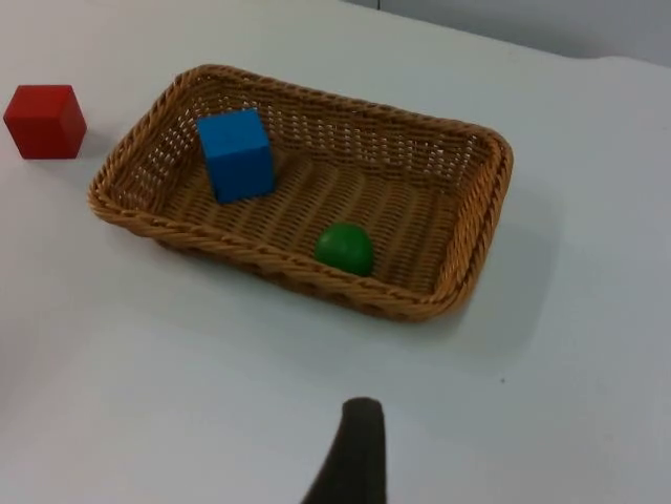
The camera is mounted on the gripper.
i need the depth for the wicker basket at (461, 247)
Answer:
0.458 m
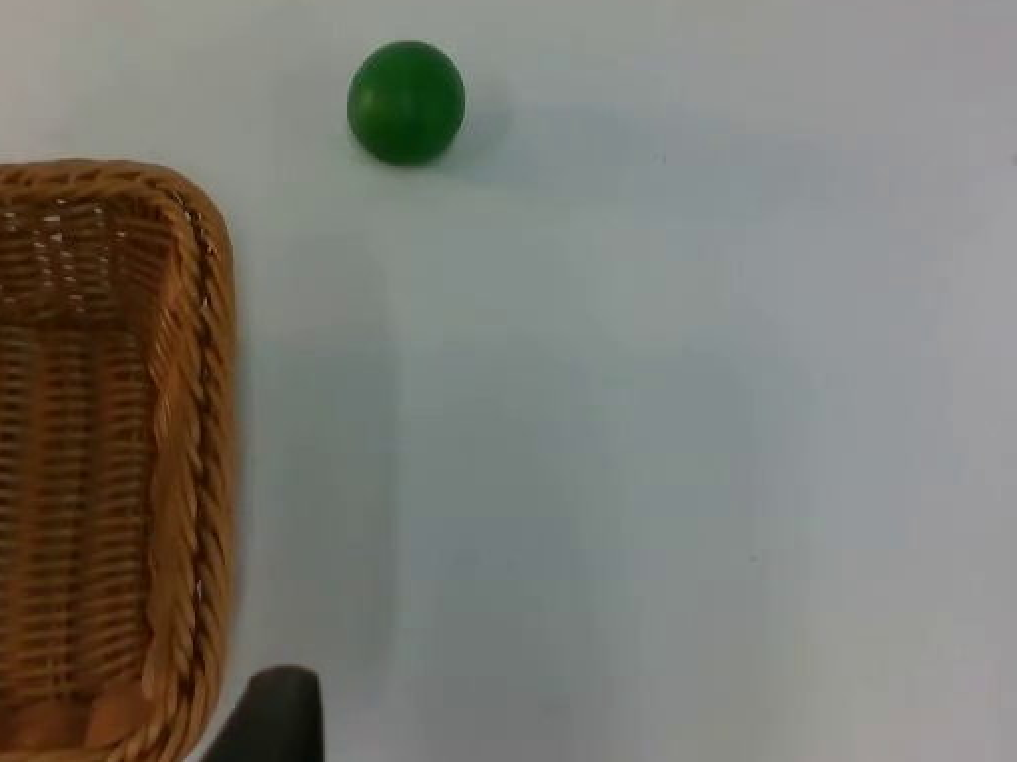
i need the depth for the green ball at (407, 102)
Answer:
0.431 m
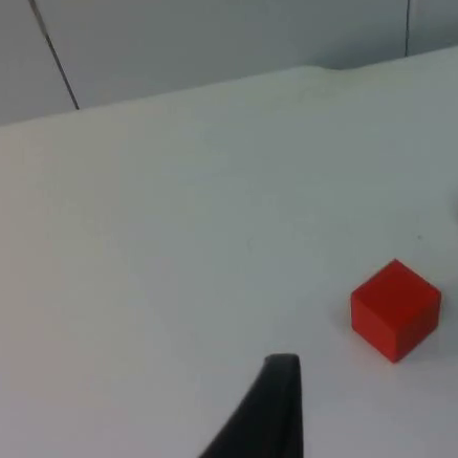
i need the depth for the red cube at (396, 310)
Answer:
0.463 m
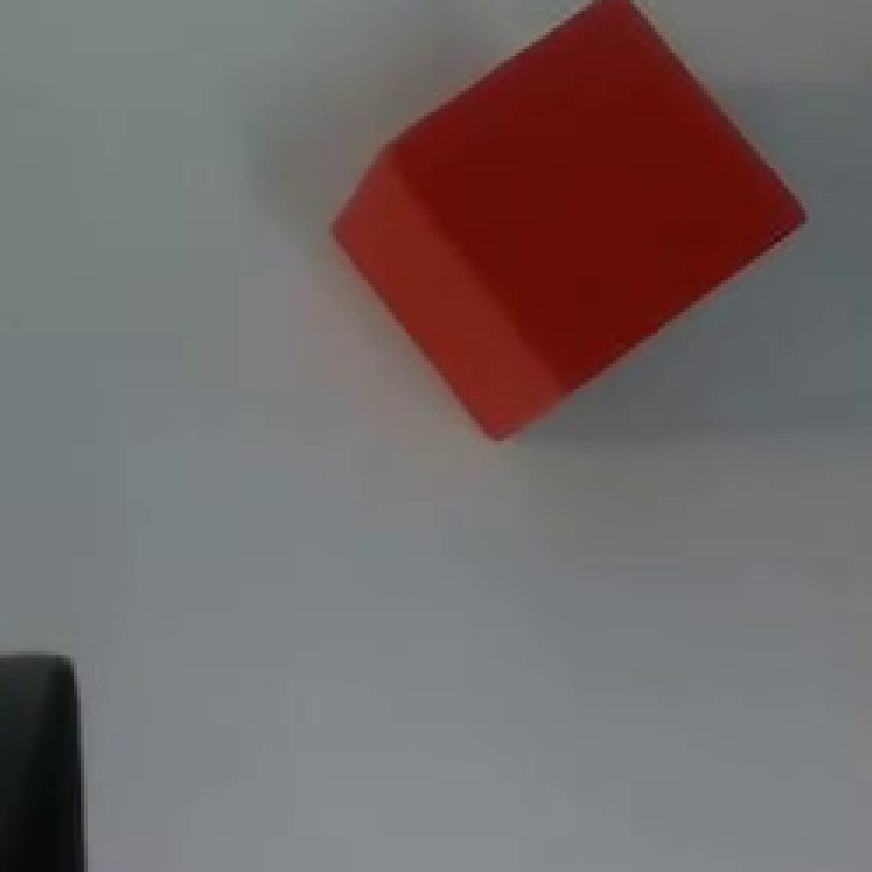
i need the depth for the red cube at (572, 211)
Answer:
0.333 m
